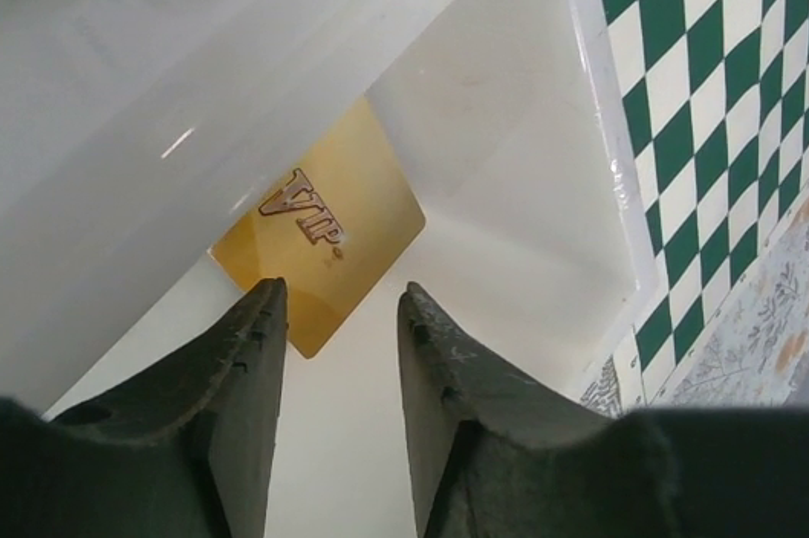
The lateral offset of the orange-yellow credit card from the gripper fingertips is 0.2 centimeters left.
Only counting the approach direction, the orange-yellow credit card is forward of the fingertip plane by 3.2 centimeters.
